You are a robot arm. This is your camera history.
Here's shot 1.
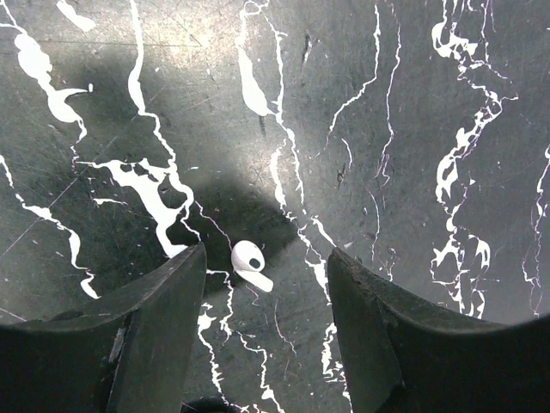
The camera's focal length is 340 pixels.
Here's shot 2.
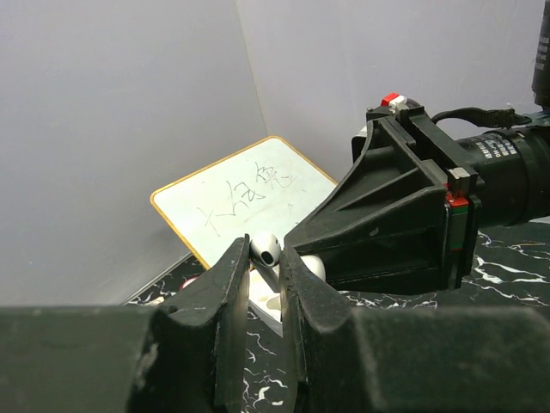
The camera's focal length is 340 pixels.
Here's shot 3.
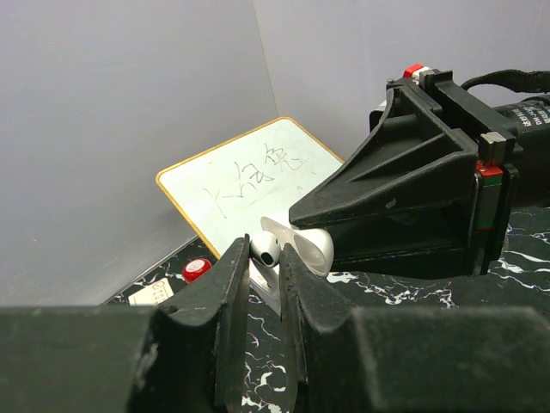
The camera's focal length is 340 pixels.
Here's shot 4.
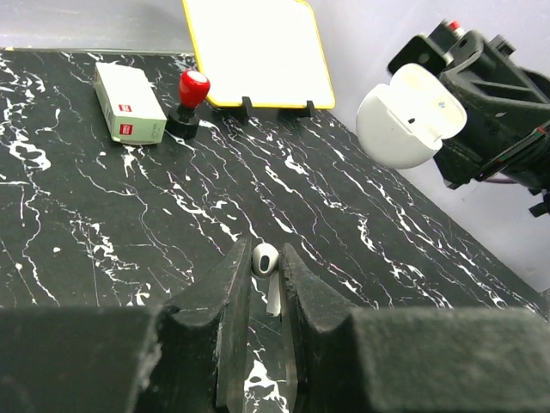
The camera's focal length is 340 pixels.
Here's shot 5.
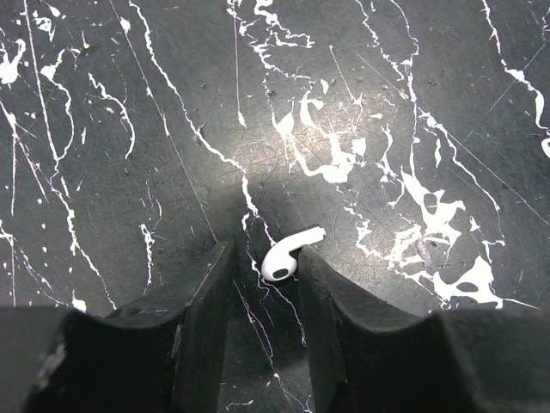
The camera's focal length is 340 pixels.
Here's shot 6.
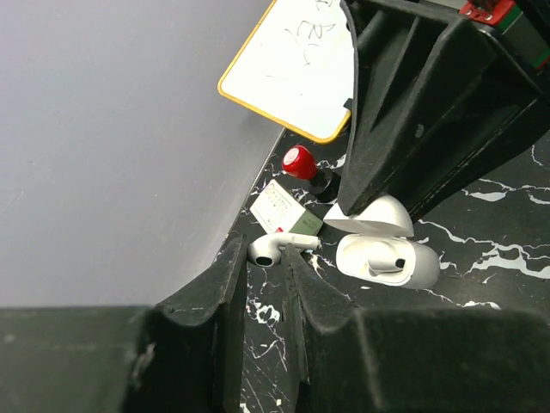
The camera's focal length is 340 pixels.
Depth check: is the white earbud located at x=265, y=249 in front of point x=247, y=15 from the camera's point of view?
yes
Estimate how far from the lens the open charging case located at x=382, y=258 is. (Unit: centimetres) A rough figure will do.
Approximately 14 centimetres.
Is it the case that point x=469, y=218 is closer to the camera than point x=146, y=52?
yes
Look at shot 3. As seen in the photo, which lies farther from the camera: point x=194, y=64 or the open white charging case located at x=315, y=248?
Point x=194, y=64.
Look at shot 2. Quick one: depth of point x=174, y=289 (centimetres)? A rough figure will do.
It's about 55 centimetres away.
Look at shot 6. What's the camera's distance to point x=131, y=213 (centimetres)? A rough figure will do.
Roughly 51 centimetres.
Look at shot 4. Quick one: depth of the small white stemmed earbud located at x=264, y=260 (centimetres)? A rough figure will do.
14 centimetres from the camera.
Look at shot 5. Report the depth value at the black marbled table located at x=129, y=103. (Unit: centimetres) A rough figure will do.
I'd estimate 15 centimetres.
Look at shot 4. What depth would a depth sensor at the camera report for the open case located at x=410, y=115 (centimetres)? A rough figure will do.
17 centimetres, roughly.
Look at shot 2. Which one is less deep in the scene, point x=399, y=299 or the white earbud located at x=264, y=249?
Pretty sure it's the white earbud located at x=264, y=249.
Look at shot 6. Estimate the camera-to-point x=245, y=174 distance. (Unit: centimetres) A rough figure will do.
About 61 centimetres.
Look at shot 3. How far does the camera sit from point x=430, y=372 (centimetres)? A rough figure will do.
3 centimetres or so.
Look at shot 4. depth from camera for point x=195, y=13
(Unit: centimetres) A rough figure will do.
Around 46 centimetres.
